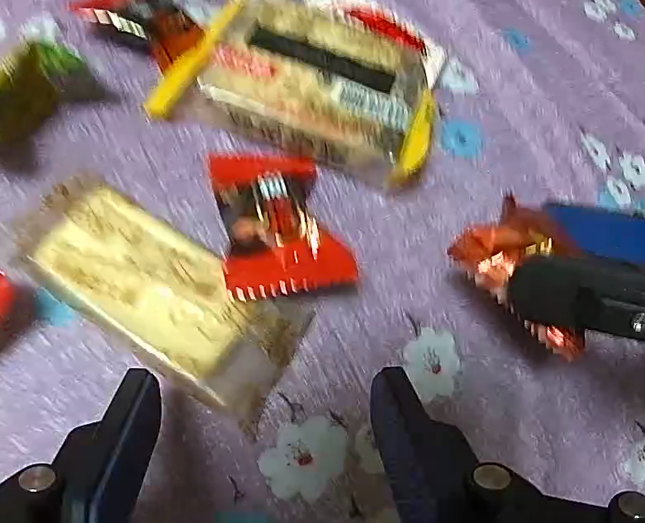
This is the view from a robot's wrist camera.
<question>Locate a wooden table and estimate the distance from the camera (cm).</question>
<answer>I can't find the wooden table in this picture.</answer>
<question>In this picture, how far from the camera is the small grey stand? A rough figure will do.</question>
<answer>This photo doesn't show any small grey stand.</answer>
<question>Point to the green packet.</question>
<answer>(2, 99)</answer>
